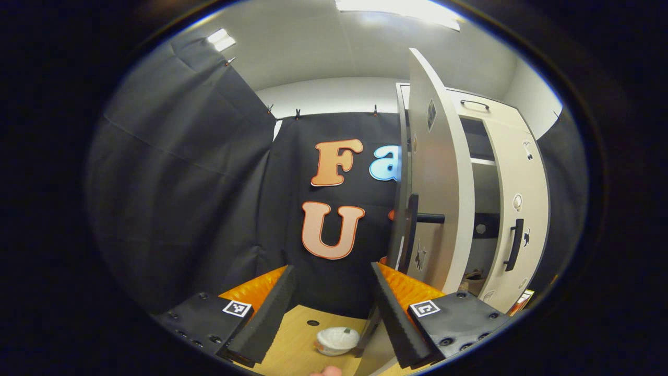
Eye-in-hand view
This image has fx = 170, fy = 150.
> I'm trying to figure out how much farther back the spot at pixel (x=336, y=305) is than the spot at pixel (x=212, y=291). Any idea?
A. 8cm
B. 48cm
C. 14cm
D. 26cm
D.
